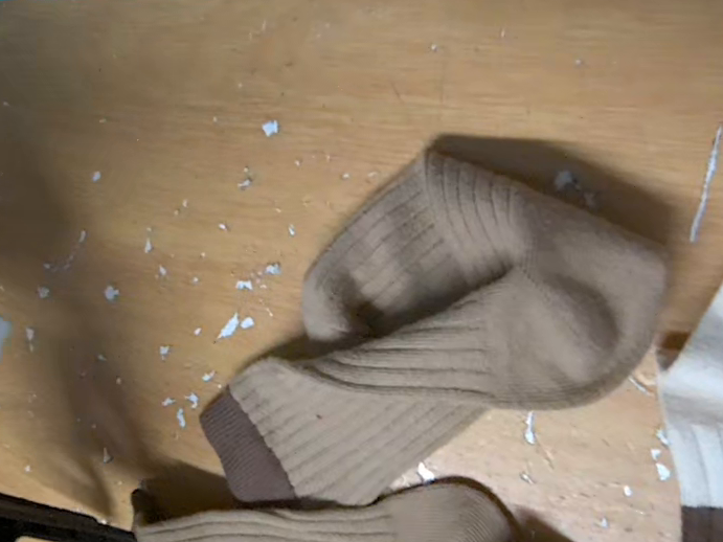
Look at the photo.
1. Find the depth of the sock seen at x=489, y=300. A rough figure will do. Answer in a sentence.
As far as I can tell, the sock seen at x=489, y=300 is 23 cm from the camera.
2. For a 5 cm opening, is the sock seen at x=489, y=300 narrow enough?
nope
